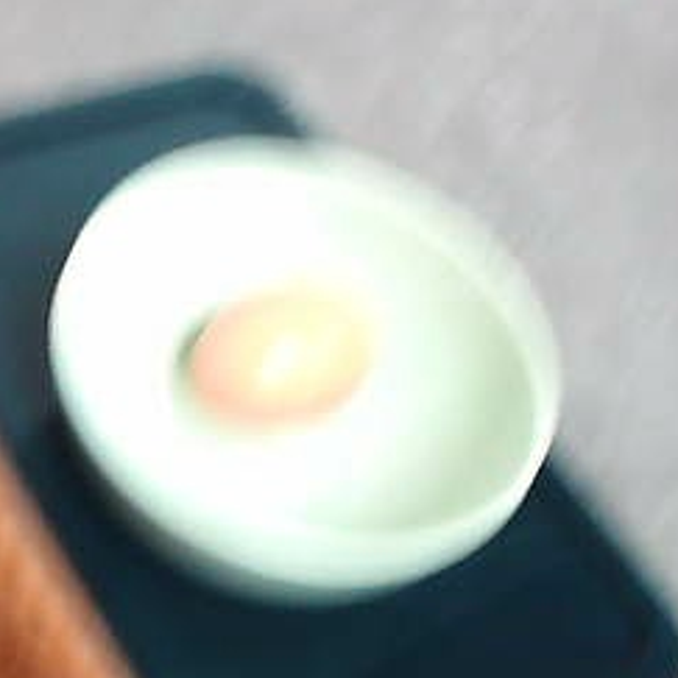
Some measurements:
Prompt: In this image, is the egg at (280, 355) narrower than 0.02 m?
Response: no

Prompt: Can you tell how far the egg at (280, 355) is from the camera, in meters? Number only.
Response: 0.393

